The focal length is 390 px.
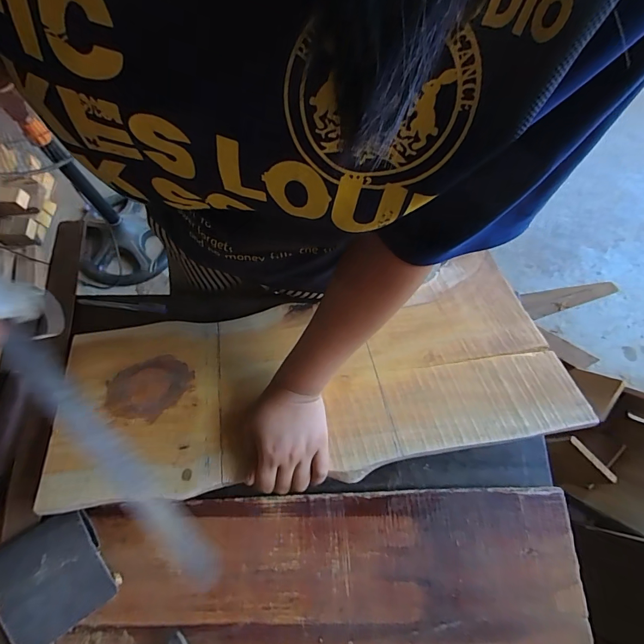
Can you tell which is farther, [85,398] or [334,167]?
[85,398]

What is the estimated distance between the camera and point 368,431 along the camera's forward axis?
1.470 feet

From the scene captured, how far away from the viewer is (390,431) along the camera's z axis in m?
0.446

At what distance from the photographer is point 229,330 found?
531 mm

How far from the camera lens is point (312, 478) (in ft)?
1.353

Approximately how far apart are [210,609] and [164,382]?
262 mm

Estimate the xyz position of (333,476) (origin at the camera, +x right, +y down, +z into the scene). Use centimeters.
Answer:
(1.3, 17.1, 42.6)

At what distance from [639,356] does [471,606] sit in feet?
4.248

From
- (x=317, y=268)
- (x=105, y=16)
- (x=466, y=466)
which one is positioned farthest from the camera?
(x=466, y=466)

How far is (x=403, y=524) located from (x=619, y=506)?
1.693 ft

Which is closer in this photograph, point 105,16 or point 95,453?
point 105,16

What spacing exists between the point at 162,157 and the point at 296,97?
0.097 metres

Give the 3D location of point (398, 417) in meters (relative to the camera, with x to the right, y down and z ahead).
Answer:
(0.090, 0.112, 0.456)

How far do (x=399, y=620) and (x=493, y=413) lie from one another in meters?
0.255

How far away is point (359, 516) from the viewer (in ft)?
1.529

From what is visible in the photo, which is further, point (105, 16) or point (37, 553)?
point (37, 553)

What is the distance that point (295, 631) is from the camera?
43.0 cm

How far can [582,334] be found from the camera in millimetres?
1352

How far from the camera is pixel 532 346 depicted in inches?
19.89

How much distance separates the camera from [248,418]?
433mm

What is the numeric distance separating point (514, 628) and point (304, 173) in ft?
1.730

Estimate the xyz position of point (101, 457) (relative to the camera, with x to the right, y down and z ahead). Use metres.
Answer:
(-0.249, 0.153, 0.437)

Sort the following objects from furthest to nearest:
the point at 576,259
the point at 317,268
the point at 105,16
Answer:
the point at 576,259 > the point at 317,268 > the point at 105,16
